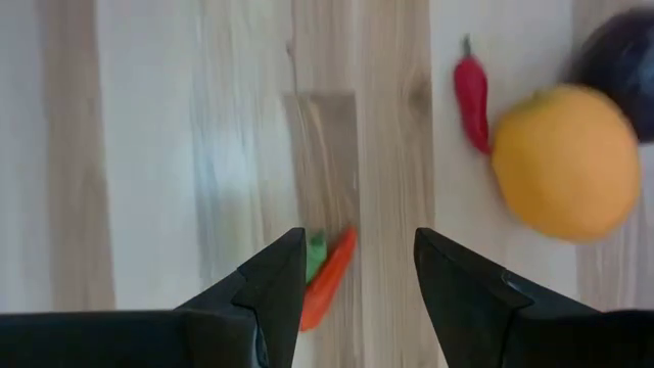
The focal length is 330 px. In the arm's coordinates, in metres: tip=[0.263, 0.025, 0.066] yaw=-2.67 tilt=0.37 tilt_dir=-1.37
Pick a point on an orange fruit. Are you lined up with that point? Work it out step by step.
Orange fruit: pixel (564, 165)
Going straight down, the gripper lands at: (336, 223)
Gap right in the picture ≈ 0.098 m
Gap up in the picture ≈ 0.029 m
Picture right, in the arm's axes = (cos(yaw), sin(yaw)) = (cos(-2.67), sin(-2.67)) = (-0.891, -0.454)
Picture up, in the arm's axes = (-sin(yaw), cos(yaw)) = (0.454, -0.891)
Move = gap right · picture right + gap up · picture up = 0.098 · (-0.891, -0.454) + 0.029 · (0.454, -0.891) = (-0.074, -0.070) m
Goal = tip + move = (0.263, 0.025) + (-0.074, -0.070) = (0.189, -0.045) m
Distance to move = √((-0.074)² + (-0.070)²) = 0.102 m
Lined up (within 0.02 m)? 0.102 ≥ 0.02, so no
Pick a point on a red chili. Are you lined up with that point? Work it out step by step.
Red chili: pixel (472, 101)
Going straight down, the gripper lands at: (336, 223)
Gap right in the picture ≈ 0.074 m
Gap up in the picture ≈ 0.066 m
Picture right, in the arm's axes = (cos(yaw), sin(yaw)) = (cos(-2.67), sin(-2.67)) = (-0.891, -0.454)
Picture up, in the arm's axes = (-sin(yaw), cos(yaw)) = (0.454, -0.891)
Move = gap right · picture right + gap up · picture up = 0.074 · (-0.891, -0.454) + 0.066 · (0.454, -0.891) = (-0.036, -0.092) m
Goal = tip + move = (0.263, 0.025) + (-0.036, -0.092) = (0.227, -0.067) m
Distance to move = √((-0.036)² + (-0.092)²) = 0.099 m
Lined up (within 0.02 m)? 0.099 ≥ 0.02, so no
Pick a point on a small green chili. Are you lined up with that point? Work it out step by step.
Small green chili: pixel (315, 257)
Going straight down, the gripper lands at: (336, 223)
Gap right in the picture ≈ -0.011 m
Gap up in the picture ≈ -0.016 m
Picture right, in the arm's axes = (cos(yaw), sin(yaw)) = (cos(-2.67), sin(-2.67)) = (-0.891, -0.454)
Picture up, in the arm's axes = (-sin(yaw), cos(yaw)) = (0.454, -0.891)
Move = gap right · picture right + gap up · picture up = -0.011 · (-0.891, -0.454) + (-0.016) · (0.454, -0.891) = (0.003, 0.019) m
Goal = tip + move = (0.263, 0.025) + (0.003, 0.019) = (0.266, 0.044) m
Distance to move = √(0.003² + 0.019²) = 0.019 m
Lined up (within 0.02 m)? 0.019 < 0.02, so yes
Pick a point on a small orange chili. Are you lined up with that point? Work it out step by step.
Small orange chili: pixel (329, 275)
Going straight down, the gripper lands at: (336, 223)
Gap right in the picture ≈ -0.004 m
Gap up in the picture ≈ -0.026 m
Picture right, in the arm's axes = (cos(yaw), sin(yaw)) = (cos(-2.67), sin(-2.67)) = (-0.891, -0.454)
Picture up, in the arm's axes = (-sin(yaw), cos(yaw)) = (0.454, -0.891)
Move = gap right · picture right + gap up · picture up = -0.004 · (-0.891, -0.454) + (-0.026) · (0.454, -0.891) = (-0.008, 0.025) m
Goal = tip + move = (0.263, 0.025) + (-0.008, 0.025) = (0.255, 0.050) m
Distance to move = √((-0.008)² + 0.025²) = 0.026 m
Lined up (within 0.02 m)? 0.026 ≥ 0.02, so no
